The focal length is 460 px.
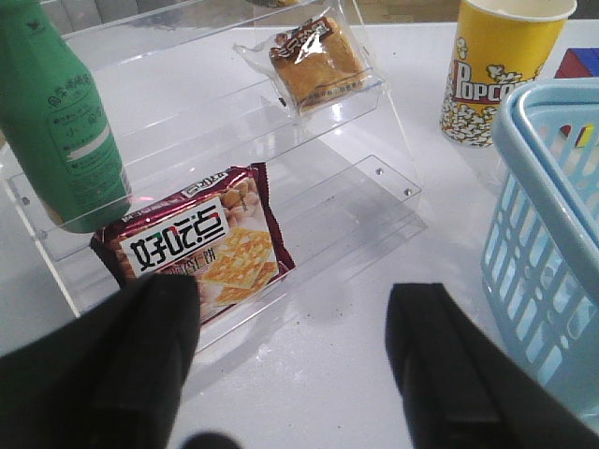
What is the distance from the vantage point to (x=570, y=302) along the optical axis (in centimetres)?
29.8

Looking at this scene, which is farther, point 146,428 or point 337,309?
point 337,309

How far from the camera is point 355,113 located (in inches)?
18.80

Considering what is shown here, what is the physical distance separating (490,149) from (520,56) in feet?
0.448

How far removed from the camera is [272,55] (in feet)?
1.429

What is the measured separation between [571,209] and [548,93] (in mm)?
130

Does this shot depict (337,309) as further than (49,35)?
Yes

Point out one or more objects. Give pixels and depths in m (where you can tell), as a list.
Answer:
- clear shelf (374,179)
- green bottle (61,123): 0.295 m
- maroon snack packet (201,247): 0.365 m
- bread (317,61): 0.434 m
- yellow popcorn cup (496,70): 0.515 m

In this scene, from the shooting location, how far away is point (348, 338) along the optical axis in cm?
41.3

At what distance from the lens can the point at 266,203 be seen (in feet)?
1.305

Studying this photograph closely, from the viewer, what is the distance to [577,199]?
0.889 ft

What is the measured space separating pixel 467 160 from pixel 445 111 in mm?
72

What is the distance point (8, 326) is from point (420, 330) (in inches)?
17.57

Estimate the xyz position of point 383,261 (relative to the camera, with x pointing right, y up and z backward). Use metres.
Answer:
(0.086, -0.060, -0.474)

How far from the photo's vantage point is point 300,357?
0.399 m

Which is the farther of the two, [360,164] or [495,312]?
[360,164]

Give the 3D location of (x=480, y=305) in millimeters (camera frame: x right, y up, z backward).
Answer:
(171, -96, -437)

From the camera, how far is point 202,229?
0.361m
